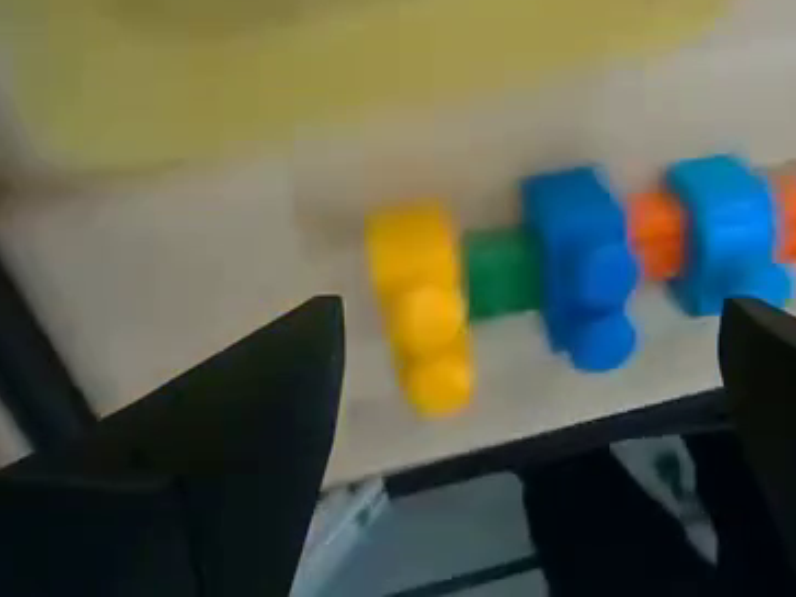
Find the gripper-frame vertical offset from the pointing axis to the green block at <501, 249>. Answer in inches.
down by 2.2 in

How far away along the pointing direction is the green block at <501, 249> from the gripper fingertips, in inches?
approximately 6.5 in

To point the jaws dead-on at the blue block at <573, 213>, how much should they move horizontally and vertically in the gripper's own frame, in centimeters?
right by 2.5 cm; down by 3.4 cm

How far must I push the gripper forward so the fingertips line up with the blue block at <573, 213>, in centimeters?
approximately 14.5 cm

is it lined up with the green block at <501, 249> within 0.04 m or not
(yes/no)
no

